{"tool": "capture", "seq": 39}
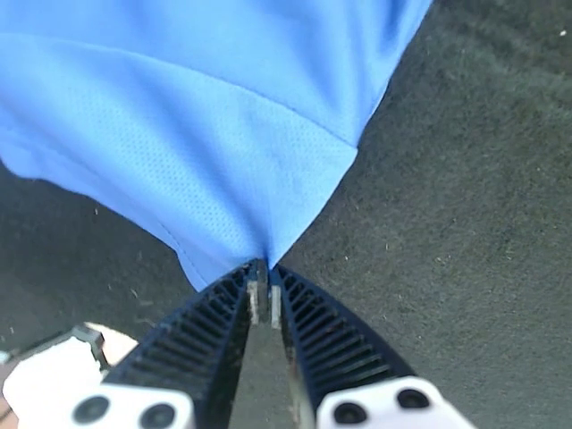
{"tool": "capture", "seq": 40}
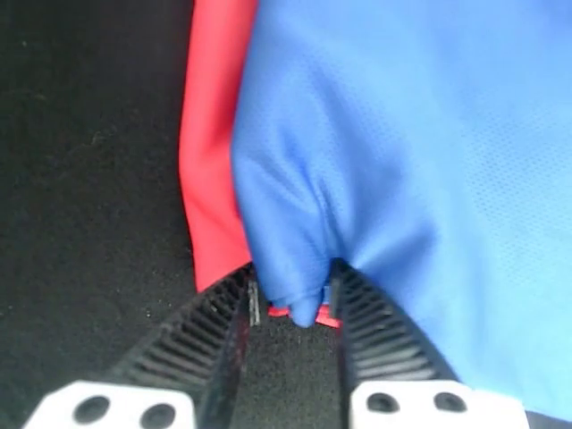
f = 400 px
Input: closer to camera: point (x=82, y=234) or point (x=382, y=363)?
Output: Point (x=382, y=363).
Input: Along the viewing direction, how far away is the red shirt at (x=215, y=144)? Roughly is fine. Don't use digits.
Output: Fourteen centimetres.
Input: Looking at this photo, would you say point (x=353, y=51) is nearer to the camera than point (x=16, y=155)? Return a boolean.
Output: True
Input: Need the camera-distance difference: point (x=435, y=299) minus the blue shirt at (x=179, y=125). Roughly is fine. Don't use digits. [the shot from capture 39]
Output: Five centimetres.
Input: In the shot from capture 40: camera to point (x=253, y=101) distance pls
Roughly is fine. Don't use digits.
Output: Thirteen centimetres.
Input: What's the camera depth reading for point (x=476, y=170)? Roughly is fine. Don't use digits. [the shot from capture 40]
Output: Thirteen centimetres.
